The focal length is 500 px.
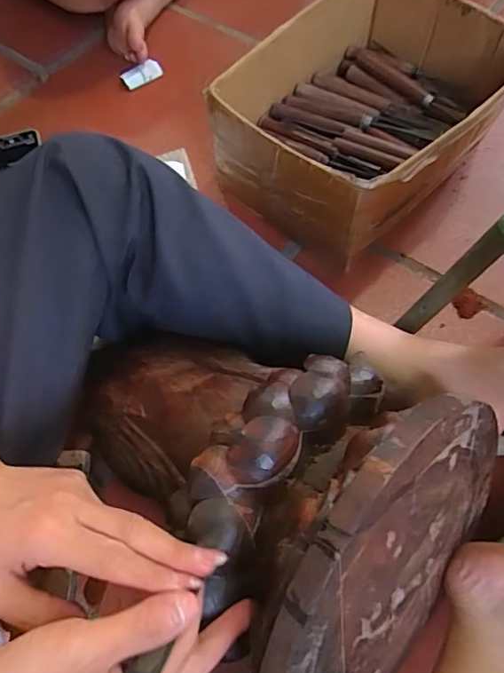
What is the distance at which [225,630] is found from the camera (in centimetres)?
29.8

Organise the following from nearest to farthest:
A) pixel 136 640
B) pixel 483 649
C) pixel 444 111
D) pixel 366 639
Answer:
pixel 136 640
pixel 366 639
pixel 483 649
pixel 444 111

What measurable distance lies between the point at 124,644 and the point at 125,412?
20.7 cm

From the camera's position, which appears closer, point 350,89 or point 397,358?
point 397,358

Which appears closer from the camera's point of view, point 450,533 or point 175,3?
point 450,533

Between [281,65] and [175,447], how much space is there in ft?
1.61

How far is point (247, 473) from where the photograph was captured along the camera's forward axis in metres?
0.30

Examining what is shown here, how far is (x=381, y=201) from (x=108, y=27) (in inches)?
21.20

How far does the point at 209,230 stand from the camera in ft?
1.34

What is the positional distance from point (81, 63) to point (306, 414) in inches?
29.23

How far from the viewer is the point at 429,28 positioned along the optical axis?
637 mm

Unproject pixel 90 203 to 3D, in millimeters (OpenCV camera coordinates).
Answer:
(-128, -106, 400)

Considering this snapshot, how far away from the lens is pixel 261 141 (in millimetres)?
523

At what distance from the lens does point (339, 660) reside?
28.3 centimetres

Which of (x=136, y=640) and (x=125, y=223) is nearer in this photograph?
(x=136, y=640)

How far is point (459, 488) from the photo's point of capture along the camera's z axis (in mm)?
350

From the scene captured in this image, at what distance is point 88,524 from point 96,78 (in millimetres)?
738

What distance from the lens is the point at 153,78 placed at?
0.78 metres

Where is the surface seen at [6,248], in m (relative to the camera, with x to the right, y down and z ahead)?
(-0.186, -0.067, 0.381)

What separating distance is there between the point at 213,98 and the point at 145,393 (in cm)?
32.9

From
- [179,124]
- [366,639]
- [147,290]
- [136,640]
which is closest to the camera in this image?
[136,640]

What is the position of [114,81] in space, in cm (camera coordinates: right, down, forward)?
(-21.2, -39.5, 77.8)

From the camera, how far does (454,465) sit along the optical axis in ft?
1.07
